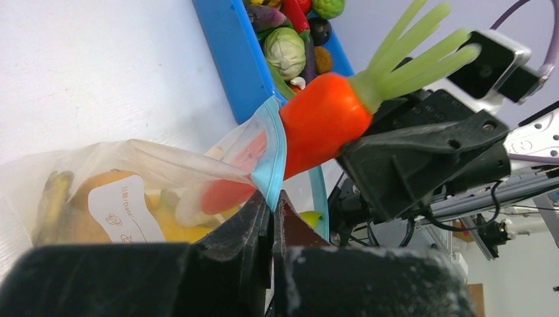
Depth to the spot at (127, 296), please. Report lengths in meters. Approx. 0.030 meters
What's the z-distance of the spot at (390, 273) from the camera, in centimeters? Approx. 3.2 centimeters
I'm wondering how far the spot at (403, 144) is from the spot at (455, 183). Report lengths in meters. Approx. 0.138 meters
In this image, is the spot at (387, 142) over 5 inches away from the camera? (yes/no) Yes
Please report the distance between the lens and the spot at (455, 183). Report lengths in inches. Approx. 10.7 inches
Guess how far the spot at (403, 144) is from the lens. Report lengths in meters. Approx. 0.173 meters
